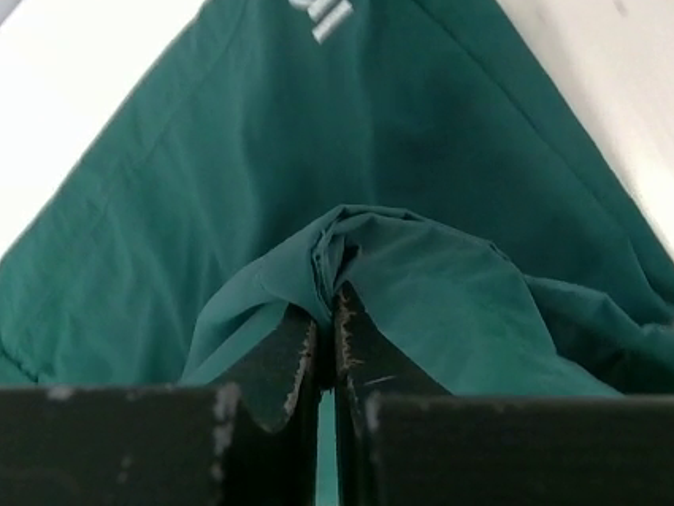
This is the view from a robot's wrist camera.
Compared with point x=403, y=65, point x=94, y=186 is farther from the lens by 12.3 centimetres.
Compared with point x=157, y=143, point x=15, y=265 is farther from the lens by 9.9 centimetres.
Compared with point x=554, y=273, point x=75, y=367 is farther from the lens by 17.0 centimetres.
The camera is separated from point x=571, y=92 by 30.0 centimetres.
From point x=403, y=65 to point x=571, y=92 it is 8.5 centimetres.
